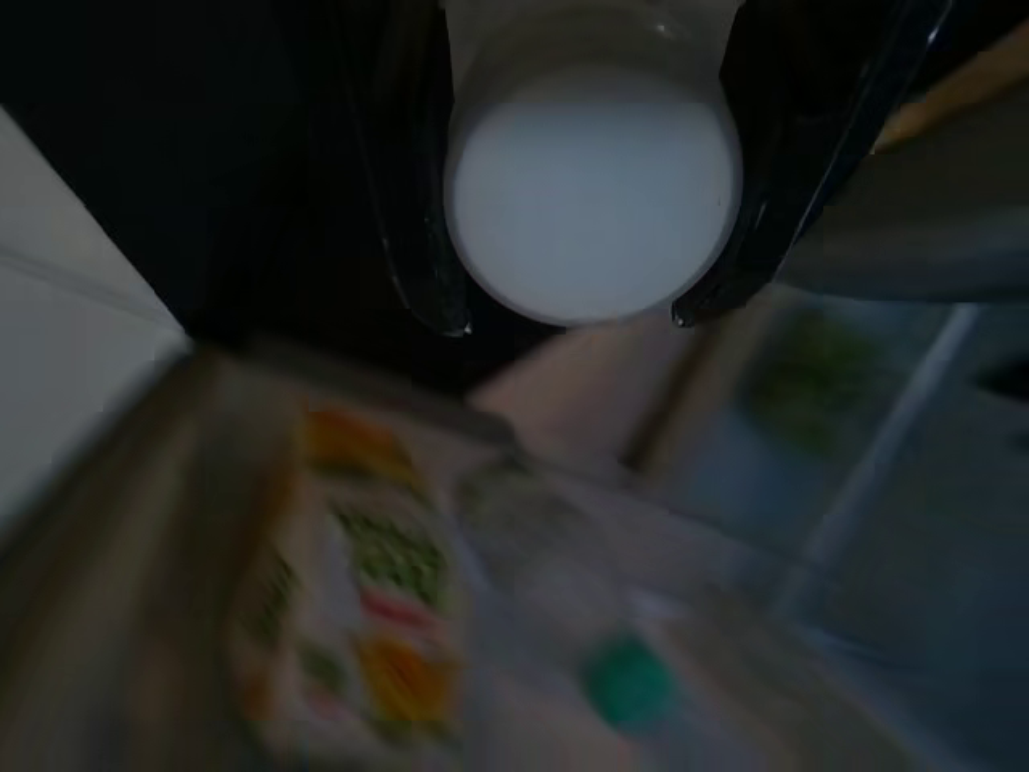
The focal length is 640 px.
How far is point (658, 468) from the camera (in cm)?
82.3
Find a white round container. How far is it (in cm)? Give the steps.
Pixel: (595, 177)
Endpoints: (446, 176), (739, 149)
Size in pixels = √((739 - 446)² + (176 - 149)²) = 294 px
Actual size ≈ 3.4 cm
Depth = focal length × actual size / size in pixels = 640 × 3.4 / 294 = 7.4 cm
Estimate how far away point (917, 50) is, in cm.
6.1
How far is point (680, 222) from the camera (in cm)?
7.6
